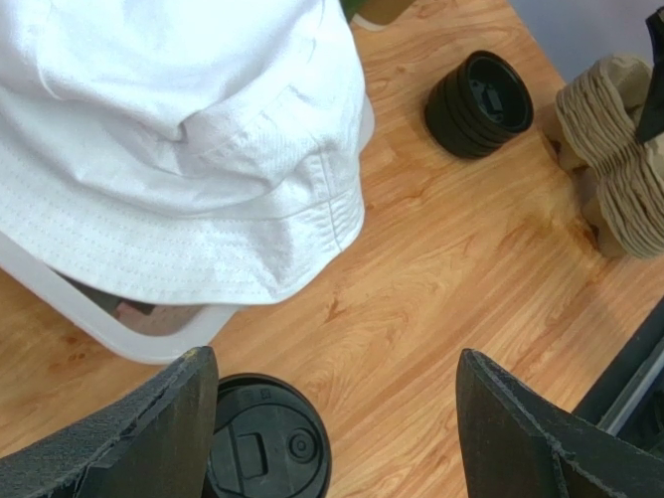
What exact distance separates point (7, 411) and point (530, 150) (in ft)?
1.922

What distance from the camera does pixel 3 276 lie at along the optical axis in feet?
1.296

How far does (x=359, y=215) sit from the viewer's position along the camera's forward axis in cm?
38.2

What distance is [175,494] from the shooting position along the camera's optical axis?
10.9 cm

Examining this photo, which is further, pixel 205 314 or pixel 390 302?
pixel 390 302

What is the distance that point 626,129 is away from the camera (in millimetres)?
665

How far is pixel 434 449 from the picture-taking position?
49.9cm

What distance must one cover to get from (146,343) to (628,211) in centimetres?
53.7

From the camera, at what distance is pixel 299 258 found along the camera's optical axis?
35.5 cm

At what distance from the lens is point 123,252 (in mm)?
338

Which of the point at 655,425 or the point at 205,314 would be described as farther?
the point at 655,425

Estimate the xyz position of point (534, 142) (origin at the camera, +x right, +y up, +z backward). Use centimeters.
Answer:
(23.1, 12.0, -74.2)

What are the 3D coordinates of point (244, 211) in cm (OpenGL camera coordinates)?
(-4.5, 1.9, -33.6)

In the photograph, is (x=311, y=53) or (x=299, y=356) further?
(x=299, y=356)

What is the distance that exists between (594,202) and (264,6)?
51.7 cm

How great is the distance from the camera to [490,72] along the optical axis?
0.644 meters

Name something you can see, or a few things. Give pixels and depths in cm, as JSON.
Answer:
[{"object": "takeout coffee", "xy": [268, 460], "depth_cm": 32.0}]

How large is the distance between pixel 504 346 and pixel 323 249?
0.935 feet
